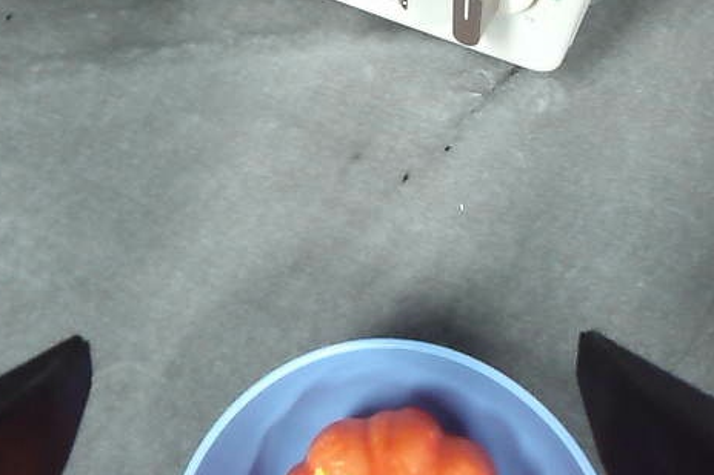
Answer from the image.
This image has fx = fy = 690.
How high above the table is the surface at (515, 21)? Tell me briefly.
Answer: The surface at (515, 21) is 5.7 centimetres above the table.
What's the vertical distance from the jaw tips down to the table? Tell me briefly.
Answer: The fingertips are 15.4 centimetres off the table.
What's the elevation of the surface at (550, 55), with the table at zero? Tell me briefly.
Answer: The surface at (550, 55) is 3.9 centimetres above the table.
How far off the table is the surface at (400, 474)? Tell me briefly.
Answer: The surface at (400, 474) is 6.1 centimetres above the table.
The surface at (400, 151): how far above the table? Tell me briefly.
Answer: Relative to the table, the height of the surface at (400, 151) is 0.0 centimetres.
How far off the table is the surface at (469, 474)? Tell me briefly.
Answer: The surface at (469, 474) is 5.6 centimetres above the table.
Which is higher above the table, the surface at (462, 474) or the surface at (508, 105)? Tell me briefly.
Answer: Of the surface at (462, 474) and the surface at (508, 105), the surface at (462, 474) is higher.
